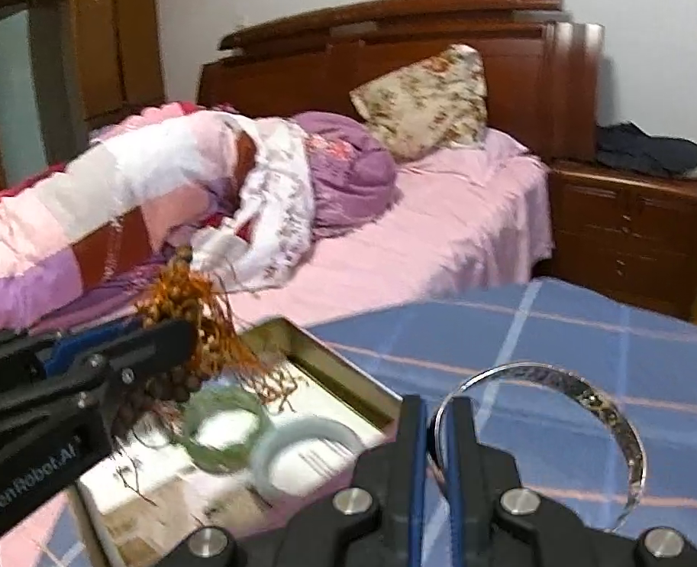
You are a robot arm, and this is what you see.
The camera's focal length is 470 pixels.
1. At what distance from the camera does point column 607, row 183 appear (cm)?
~123.8 cm.
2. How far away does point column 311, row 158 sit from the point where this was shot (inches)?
~40.9 in.
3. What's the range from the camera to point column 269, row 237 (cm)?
~86.8 cm.
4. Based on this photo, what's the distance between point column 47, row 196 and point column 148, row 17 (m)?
~2.576 m.
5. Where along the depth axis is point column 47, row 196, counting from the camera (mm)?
~751 mm.
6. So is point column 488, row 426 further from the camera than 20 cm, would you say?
Yep.
